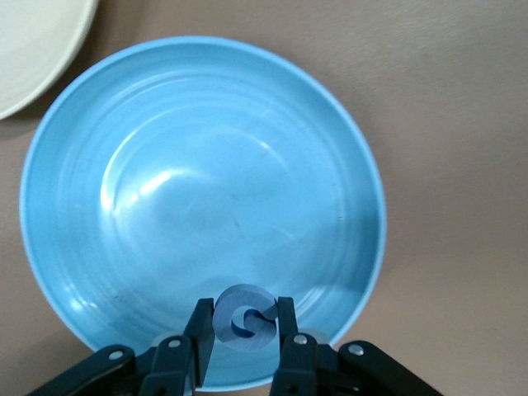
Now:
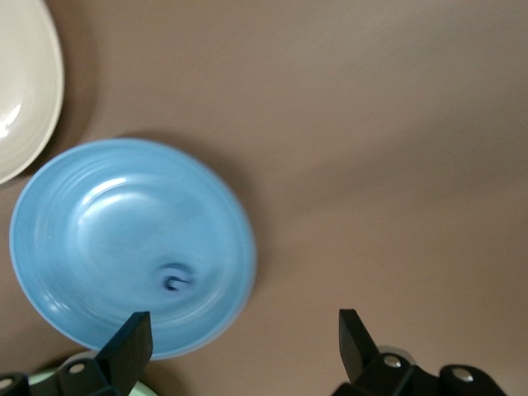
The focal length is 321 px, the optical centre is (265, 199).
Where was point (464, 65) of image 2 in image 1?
out of view
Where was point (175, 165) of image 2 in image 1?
[263, 89]
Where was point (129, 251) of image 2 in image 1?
[188, 227]
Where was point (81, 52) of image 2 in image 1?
out of view
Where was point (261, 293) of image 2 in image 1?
[379, 294]
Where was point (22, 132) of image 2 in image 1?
[43, 48]
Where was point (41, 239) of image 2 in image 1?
[65, 208]
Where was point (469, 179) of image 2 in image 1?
out of view
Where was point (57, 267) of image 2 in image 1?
[86, 251]
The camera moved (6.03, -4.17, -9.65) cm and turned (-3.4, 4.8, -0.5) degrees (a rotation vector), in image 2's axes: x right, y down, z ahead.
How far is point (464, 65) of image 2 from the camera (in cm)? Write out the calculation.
Same point in image 1: out of view, so can't triangulate
Depth by eye ≈ 25.9 cm
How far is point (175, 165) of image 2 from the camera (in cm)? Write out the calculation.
Same point in image 1: (263, 89)
Lens distortion: small
Without the rotation = (263, 89) rotated by (3.4, -4.8, 0.5) degrees = (237, 67)
Shift in y = 67 − 165 = -98 px
Pixels from centre = 67 − 199 = -132 px
Depth = (focal length × move down − pixels from centre × move ahead) ÷ shift = (321 × (-4.17) − (-132) × (-9.65)) ÷ (-98) = (-1338.57 − 1273.8) ÷ (-98) = -2612.37 ÷ (-98) = 26.7 cm
